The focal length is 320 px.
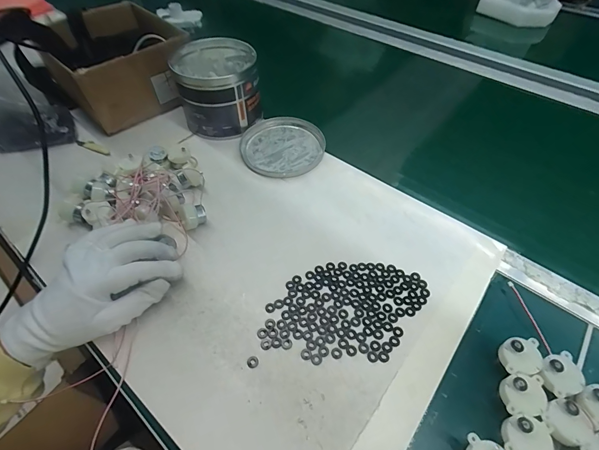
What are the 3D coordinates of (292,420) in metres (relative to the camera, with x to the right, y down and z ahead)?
(-0.006, 0.169, 0.277)

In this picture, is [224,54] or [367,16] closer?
[224,54]

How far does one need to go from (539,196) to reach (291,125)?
59.1 cm

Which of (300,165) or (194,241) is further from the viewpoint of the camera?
(300,165)

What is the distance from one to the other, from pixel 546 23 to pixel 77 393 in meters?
1.21

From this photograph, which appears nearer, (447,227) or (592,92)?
(447,227)

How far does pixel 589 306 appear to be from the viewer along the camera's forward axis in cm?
34.2

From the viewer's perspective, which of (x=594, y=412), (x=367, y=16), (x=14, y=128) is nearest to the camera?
(x=594, y=412)

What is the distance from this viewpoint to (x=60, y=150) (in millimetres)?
490

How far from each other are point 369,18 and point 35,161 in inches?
30.17

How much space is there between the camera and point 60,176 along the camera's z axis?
46.8cm

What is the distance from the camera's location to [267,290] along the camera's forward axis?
0.35 meters

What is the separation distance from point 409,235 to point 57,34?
608 mm

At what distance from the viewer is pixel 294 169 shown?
472 millimetres

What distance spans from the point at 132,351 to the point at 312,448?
0.19 m

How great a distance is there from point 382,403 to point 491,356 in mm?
123

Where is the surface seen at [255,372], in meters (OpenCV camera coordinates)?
(-0.041, 0.139, 0.300)

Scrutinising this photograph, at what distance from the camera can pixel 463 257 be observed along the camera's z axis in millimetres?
383

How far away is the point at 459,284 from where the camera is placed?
35.9 cm

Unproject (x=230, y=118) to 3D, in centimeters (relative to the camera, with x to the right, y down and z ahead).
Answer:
(-10.6, -16.4, 49.0)

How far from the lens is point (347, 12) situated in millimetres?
797

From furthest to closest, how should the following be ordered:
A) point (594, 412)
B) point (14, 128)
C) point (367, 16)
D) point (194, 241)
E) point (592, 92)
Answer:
1. point (367, 16)
2. point (592, 92)
3. point (14, 128)
4. point (194, 241)
5. point (594, 412)

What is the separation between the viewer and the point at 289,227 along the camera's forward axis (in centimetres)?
41.0
